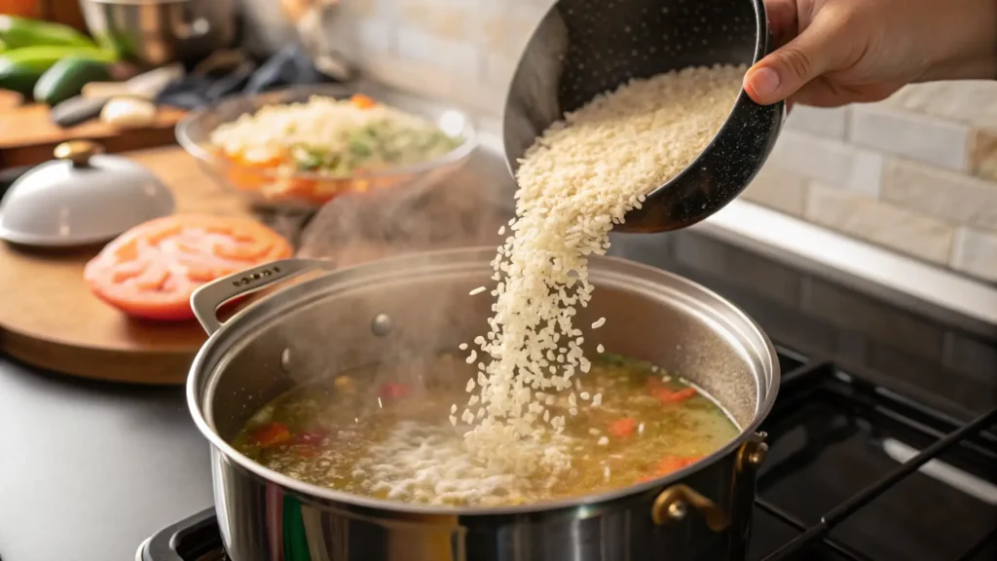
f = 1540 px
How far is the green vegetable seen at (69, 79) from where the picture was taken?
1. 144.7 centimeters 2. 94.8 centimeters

1

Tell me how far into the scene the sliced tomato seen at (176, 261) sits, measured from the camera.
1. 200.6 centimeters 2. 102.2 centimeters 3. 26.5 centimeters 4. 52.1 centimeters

2

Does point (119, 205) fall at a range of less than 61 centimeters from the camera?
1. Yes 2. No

2

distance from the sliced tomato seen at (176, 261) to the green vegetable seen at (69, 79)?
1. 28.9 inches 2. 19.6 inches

2

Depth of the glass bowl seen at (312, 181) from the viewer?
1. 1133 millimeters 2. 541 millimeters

1

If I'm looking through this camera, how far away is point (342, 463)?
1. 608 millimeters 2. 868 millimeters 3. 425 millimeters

2

